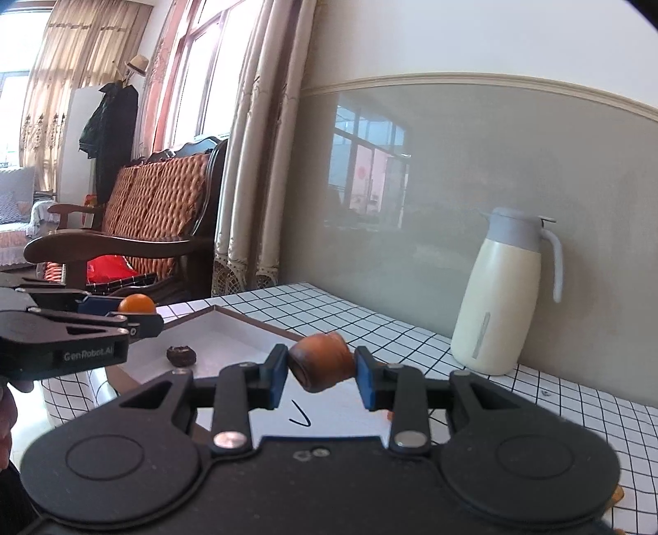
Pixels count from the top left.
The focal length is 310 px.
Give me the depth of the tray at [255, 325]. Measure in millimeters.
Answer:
446 millimeters
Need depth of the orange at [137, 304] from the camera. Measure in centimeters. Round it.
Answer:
21 centimeters
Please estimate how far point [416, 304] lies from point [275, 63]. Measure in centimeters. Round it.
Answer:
75 centimeters
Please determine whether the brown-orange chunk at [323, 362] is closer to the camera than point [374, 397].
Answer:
No
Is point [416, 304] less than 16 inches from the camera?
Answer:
No
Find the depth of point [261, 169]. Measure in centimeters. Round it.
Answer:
79 centimeters
